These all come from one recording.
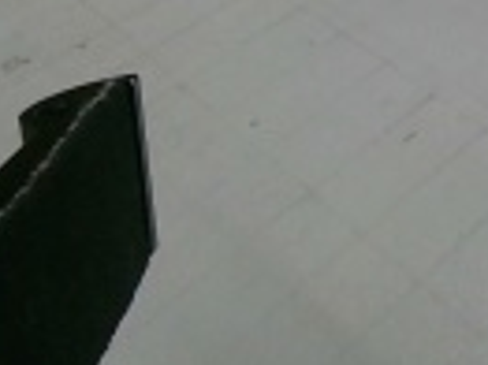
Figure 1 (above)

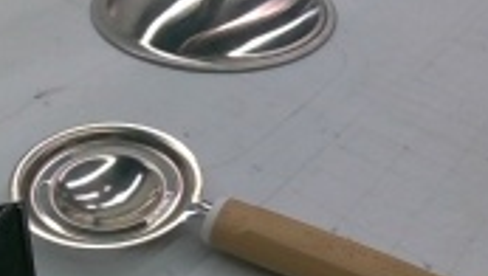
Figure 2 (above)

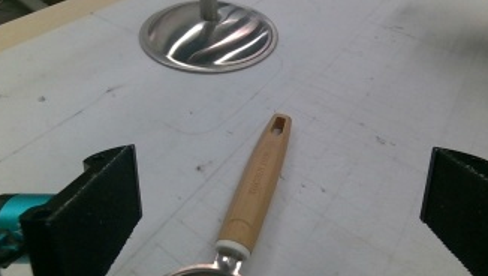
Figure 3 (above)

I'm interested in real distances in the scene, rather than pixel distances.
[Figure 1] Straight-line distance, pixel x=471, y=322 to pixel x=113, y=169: 11.4 centimeters.
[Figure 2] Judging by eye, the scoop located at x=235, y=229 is 21.7 centimeters from the camera.
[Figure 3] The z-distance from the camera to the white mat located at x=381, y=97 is 29.7 centimeters.
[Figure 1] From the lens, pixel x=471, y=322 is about 18.2 centimeters away.
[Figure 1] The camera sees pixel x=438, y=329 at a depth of 18.3 centimeters.
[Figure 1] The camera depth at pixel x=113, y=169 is 9.5 centimeters.
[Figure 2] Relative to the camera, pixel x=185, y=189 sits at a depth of 24.6 centimeters.
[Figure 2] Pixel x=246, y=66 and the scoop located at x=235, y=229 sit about 13.5 centimeters from each other.
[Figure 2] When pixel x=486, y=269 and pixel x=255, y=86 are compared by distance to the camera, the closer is pixel x=486, y=269.
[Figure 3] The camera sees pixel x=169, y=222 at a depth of 20.2 centimeters.
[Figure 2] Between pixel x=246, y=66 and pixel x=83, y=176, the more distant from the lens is pixel x=246, y=66.
